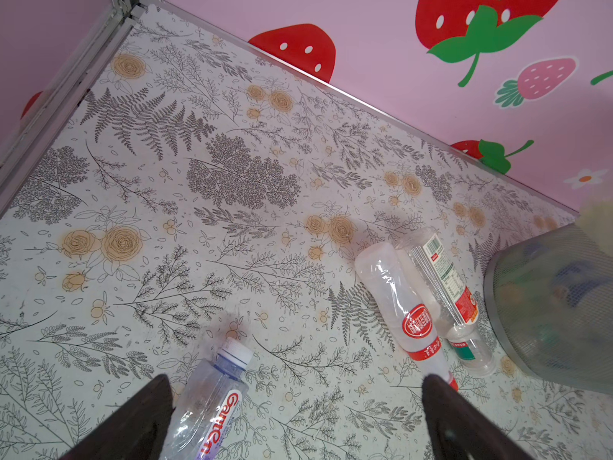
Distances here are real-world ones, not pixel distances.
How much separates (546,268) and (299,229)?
1.154 ft

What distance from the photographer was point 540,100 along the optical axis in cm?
45.4

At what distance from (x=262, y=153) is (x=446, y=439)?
365 millimetres

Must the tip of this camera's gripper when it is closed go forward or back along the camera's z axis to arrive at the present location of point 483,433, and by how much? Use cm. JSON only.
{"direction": "back", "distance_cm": 2.7}

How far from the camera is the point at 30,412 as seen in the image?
21.7 cm

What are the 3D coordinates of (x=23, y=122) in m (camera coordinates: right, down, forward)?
(-0.362, -0.129, 0.324)

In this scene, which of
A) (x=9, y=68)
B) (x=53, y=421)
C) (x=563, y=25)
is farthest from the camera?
(x=563, y=25)

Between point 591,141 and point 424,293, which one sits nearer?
point 424,293

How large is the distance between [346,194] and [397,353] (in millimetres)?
229

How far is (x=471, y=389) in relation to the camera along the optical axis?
0.373 metres

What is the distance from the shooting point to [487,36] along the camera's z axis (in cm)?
39.6

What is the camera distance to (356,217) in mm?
403

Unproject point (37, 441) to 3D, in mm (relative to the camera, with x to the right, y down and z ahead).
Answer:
(-239, 175, 213)

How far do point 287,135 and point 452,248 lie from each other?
33.1 centimetres

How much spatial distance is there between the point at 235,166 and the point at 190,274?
151mm

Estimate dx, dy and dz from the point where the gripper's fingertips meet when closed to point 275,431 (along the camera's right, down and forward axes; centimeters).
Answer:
(-3.1, 15.4, 18.4)

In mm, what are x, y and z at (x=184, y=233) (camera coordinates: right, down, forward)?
(-150, 5, 311)

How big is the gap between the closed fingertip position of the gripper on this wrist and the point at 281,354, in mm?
230

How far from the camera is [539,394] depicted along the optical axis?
41.1 centimetres

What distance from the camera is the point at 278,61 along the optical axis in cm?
45.8

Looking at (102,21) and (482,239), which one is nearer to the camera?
(102,21)

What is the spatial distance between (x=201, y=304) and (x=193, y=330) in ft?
0.089

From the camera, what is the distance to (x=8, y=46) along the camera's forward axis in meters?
0.286

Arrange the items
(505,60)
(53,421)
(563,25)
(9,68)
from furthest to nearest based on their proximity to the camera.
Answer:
(505,60), (563,25), (9,68), (53,421)

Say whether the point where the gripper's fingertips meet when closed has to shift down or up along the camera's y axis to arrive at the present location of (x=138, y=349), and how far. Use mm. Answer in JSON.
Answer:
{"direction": "down", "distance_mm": 62}

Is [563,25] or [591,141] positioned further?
[591,141]

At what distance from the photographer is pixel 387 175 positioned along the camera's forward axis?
45.3 cm
